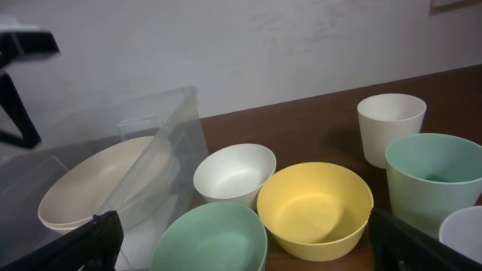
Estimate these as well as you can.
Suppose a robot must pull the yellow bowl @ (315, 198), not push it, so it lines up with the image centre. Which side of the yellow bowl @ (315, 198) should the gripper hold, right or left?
Left
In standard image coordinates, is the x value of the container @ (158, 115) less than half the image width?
Yes
